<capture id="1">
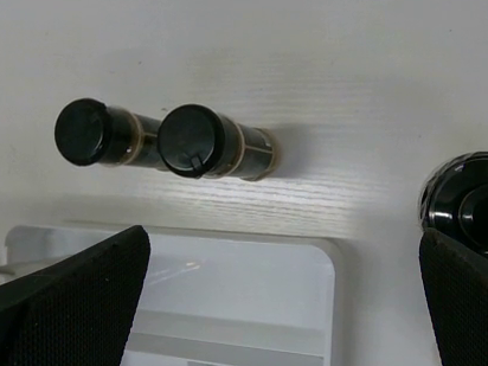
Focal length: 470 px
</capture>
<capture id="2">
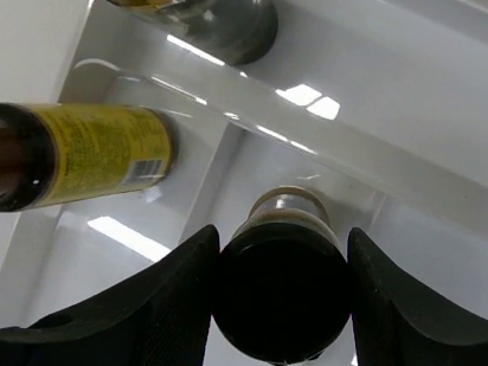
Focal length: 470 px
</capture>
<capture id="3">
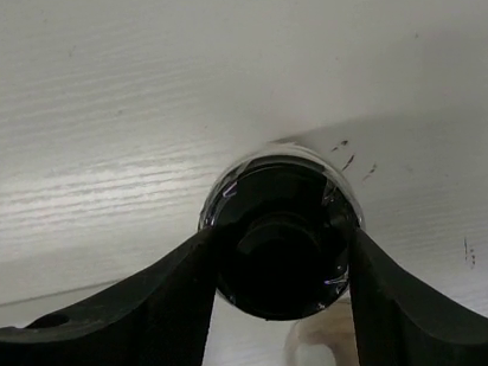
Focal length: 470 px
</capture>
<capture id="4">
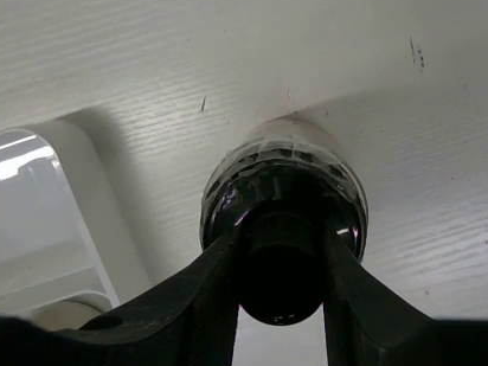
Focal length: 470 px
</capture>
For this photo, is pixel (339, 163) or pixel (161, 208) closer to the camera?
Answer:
pixel (339, 163)
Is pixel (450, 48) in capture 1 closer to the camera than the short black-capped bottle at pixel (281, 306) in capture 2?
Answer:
no
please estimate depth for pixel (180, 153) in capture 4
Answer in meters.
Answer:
0.265 m
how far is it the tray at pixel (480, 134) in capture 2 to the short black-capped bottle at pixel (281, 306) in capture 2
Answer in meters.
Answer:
0.155 m
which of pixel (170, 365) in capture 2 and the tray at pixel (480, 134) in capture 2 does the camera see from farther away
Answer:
the tray at pixel (480, 134) in capture 2
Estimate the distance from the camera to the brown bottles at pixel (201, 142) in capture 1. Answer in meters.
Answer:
0.259 m
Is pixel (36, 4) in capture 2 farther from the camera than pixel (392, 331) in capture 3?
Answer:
yes
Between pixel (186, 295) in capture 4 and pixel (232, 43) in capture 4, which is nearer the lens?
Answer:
pixel (186, 295) in capture 4
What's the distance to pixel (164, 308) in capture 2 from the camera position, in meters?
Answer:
0.095 m
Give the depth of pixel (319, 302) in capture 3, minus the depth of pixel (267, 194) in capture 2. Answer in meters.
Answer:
-0.096 m
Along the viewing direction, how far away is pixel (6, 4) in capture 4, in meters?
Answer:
0.256 m
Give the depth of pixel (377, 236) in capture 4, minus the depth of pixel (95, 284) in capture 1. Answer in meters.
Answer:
0.146 m
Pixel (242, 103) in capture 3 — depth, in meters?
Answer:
0.260 m
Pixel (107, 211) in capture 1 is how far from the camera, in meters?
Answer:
0.408 m
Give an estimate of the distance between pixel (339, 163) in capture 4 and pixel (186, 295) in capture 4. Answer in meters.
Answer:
0.087 m
